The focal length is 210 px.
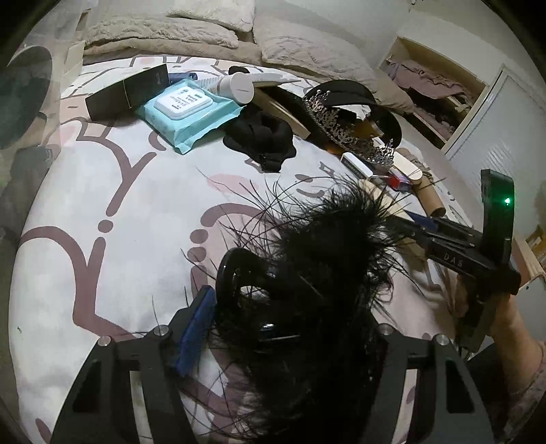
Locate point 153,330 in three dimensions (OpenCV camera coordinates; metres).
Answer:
(-0.050, 0.041, 0.073)

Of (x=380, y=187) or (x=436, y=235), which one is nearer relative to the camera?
(x=436, y=235)

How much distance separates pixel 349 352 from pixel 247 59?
88.8 cm

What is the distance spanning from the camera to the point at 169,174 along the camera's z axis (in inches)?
6.96

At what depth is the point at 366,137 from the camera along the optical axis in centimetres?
31.0

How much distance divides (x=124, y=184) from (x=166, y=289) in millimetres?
110

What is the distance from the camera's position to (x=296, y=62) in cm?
65.2

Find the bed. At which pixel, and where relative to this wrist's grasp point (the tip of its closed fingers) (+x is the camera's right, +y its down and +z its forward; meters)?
(102, 191), offset (-0.149, -0.073, 0.010)

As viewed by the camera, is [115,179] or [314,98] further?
[314,98]

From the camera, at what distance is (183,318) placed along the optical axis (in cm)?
8.4

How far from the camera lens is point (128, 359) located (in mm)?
58

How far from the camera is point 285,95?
0.954 feet

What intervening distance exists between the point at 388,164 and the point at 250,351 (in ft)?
1.11

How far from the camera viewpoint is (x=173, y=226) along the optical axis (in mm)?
146

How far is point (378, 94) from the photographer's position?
2.801ft

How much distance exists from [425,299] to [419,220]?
3.89 inches

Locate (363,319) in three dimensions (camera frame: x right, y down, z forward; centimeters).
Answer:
(4.4, 4.0, 8.7)

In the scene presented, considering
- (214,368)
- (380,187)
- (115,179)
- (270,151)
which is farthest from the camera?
(380,187)
